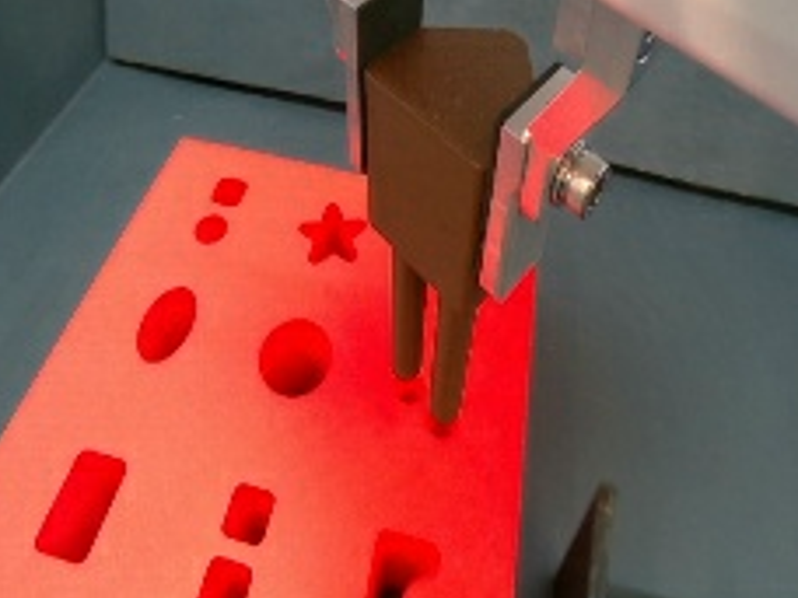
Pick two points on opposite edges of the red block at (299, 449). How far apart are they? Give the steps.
Real size ≈ 23.0 cm
Edge pixels: (9, 429), (522, 466)
Apparent size = √((522 - 9)² + (466 - 429)²) = 514 px
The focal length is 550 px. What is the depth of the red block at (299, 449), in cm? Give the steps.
Depth = focal length · real size / apparent size = 550 · 23.0 / 514 = 24.6 cm
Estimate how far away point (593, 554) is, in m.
0.207
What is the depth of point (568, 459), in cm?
29.8
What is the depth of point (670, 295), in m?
0.359
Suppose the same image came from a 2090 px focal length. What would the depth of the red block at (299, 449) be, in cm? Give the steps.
Depth = focal length · real size / apparent size = 2090 · 23.0 / 514 = 93.5 cm
